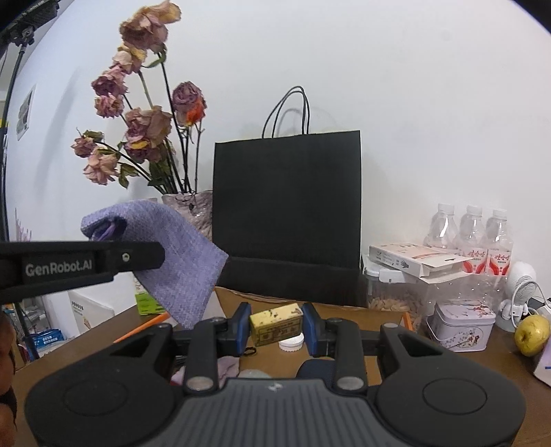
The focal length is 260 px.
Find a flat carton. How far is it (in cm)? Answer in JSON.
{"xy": [413, 261], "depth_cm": 31.1}
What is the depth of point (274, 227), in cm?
40.0
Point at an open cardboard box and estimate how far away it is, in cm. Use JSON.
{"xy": [382, 315], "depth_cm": 34.0}
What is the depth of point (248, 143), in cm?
39.4
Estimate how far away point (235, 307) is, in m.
0.437
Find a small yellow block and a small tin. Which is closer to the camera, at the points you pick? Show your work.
Small yellow block: pixel (276, 325), depth ~ 12.7 cm
Small tin: pixel (463, 325), depth ~ 30.0 cm
Comparison: 12.7 < 30.0
Answer: small yellow block
